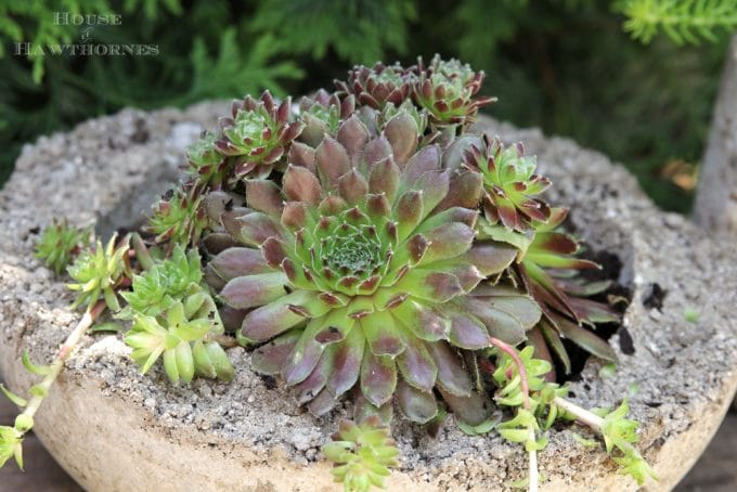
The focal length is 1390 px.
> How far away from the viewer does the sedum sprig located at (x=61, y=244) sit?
0.525 m
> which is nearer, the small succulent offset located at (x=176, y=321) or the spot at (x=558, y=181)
the small succulent offset located at (x=176, y=321)
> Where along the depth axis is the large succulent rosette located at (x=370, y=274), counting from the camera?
0.452 m
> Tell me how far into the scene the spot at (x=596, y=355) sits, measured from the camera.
0.505 m
